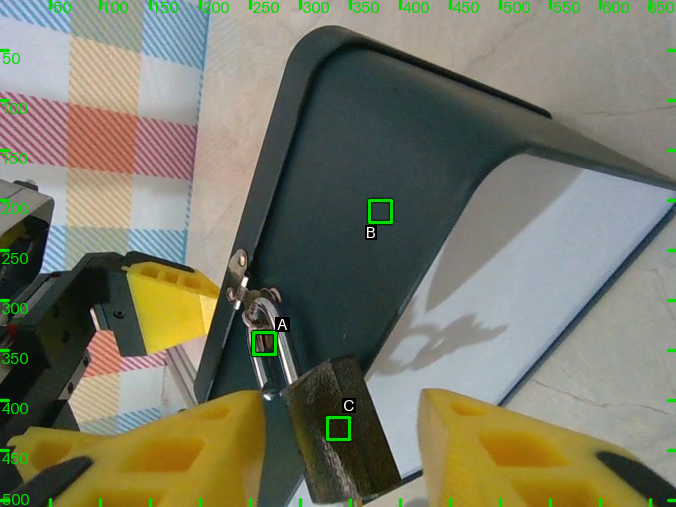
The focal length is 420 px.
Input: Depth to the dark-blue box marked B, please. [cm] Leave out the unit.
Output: 9.6
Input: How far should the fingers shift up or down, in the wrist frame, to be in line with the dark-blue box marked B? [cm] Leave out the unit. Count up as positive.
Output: 3.9
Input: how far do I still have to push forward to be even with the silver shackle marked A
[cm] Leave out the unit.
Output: 4.0
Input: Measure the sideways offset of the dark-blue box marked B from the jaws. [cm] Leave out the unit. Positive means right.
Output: 0.9
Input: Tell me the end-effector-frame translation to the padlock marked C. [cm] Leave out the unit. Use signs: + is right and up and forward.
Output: 0.0, -0.1, -0.4
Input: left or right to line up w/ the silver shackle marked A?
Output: left
